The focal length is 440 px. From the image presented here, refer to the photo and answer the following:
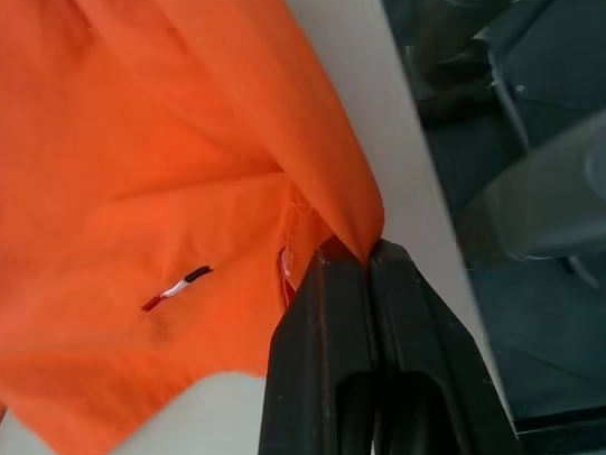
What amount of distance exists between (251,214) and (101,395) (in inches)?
4.74

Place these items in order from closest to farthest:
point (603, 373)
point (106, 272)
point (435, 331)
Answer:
point (435, 331) → point (106, 272) → point (603, 373)

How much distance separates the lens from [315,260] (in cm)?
8.0

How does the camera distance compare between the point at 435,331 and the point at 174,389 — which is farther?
the point at 174,389

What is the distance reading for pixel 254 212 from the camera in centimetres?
14.4

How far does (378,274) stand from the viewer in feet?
0.25

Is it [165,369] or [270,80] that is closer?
[270,80]

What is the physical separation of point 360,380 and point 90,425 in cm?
18.7

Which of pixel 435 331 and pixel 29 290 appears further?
pixel 29 290

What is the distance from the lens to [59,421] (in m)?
0.20

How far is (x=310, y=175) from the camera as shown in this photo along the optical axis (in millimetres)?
81

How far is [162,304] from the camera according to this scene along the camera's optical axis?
179 millimetres

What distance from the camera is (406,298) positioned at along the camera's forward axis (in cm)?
7.0

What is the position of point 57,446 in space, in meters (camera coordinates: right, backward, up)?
(-0.113, -0.205, -0.102)

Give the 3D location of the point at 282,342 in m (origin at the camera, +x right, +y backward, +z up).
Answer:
(-0.003, -0.066, -0.017)

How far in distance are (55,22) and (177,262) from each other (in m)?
0.14

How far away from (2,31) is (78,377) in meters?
0.17

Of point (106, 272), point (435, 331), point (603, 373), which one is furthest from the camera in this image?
point (603, 373)

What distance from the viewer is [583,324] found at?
0.86m

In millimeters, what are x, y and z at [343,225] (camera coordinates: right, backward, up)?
(7, -82, 0)

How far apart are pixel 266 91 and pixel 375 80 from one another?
0.12 metres

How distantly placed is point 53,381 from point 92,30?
6.36 inches

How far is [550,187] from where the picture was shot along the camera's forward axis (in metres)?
0.34
